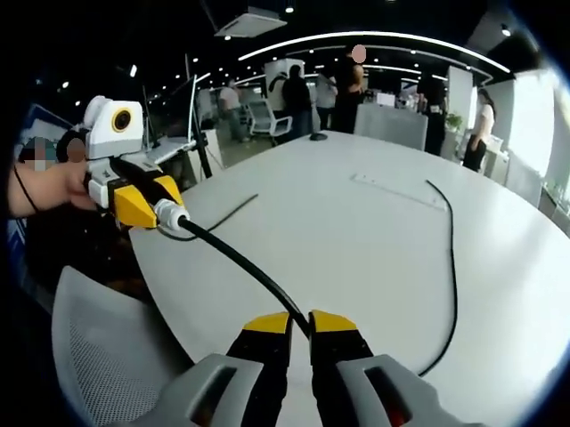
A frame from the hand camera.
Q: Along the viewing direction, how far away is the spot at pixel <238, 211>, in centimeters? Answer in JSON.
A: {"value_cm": 44.6}
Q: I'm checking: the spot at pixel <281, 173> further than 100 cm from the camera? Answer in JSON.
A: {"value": false}
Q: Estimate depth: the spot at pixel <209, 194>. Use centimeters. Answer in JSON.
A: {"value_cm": 53.1}
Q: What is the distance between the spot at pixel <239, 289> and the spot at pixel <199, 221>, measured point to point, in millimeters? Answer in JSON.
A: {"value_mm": 238}
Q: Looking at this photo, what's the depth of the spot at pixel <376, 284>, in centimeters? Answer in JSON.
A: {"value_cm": 26.0}
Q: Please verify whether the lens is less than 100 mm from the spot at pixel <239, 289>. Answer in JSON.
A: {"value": false}
